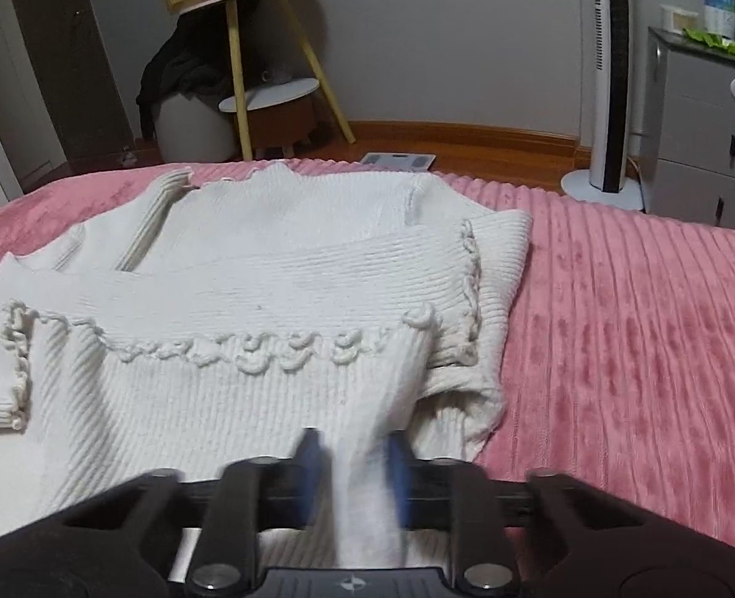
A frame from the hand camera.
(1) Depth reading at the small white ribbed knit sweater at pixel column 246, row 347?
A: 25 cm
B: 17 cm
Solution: B
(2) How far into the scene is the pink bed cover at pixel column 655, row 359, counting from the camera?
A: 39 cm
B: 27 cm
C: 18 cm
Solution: C
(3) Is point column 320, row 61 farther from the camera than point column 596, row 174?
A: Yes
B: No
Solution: A
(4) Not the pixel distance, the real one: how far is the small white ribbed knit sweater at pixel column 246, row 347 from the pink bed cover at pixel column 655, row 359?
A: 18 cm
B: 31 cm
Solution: A
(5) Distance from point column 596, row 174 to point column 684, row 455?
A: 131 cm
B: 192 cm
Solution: A
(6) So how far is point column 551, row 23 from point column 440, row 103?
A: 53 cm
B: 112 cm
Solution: A
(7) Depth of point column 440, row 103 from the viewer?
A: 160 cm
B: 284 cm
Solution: A
